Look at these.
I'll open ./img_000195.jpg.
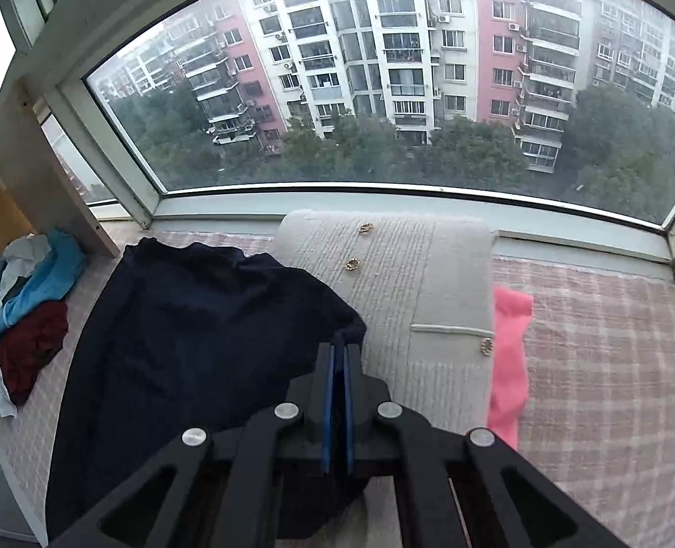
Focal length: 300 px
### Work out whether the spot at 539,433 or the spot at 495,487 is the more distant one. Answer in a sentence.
Between the spot at 539,433 and the spot at 495,487, the greater distance from the camera belongs to the spot at 539,433.

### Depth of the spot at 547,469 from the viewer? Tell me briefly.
The depth of the spot at 547,469 is 18.5 centimeters.

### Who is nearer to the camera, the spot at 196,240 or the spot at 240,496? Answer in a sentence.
Of the spot at 240,496 and the spot at 196,240, the one nearer the lens is the spot at 240,496.

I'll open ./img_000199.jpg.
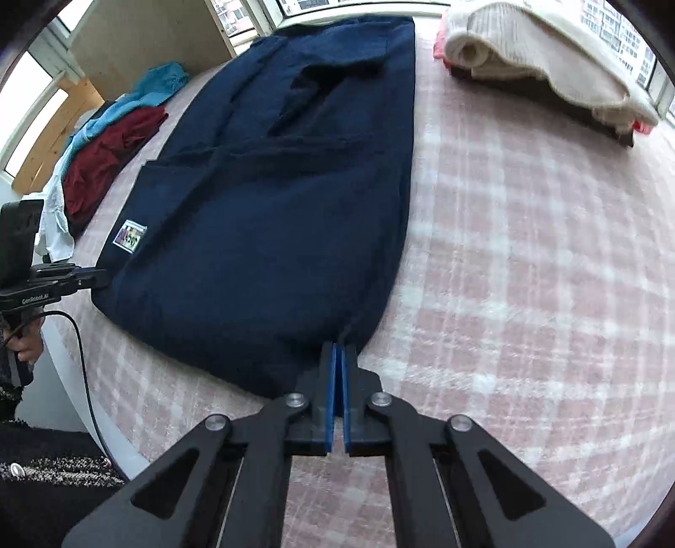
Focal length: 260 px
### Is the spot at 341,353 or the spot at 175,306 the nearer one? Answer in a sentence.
Of the spot at 341,353 and the spot at 175,306, the camera is closer to the spot at 341,353.

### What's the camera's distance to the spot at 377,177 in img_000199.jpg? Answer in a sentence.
The distance from the camera to the spot at 377,177 in img_000199.jpg is 15.1 centimeters.

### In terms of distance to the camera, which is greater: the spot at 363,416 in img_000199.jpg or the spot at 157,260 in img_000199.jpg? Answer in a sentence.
Of the two, the spot at 363,416 in img_000199.jpg and the spot at 157,260 in img_000199.jpg, the farther is the spot at 157,260 in img_000199.jpg.

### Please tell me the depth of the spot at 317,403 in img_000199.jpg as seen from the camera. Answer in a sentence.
Judging by eye, the spot at 317,403 in img_000199.jpg is 8.0 centimeters from the camera.

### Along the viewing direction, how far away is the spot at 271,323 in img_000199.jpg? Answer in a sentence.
Relative to the camera, the spot at 271,323 in img_000199.jpg sits at a depth of 12.8 centimeters.

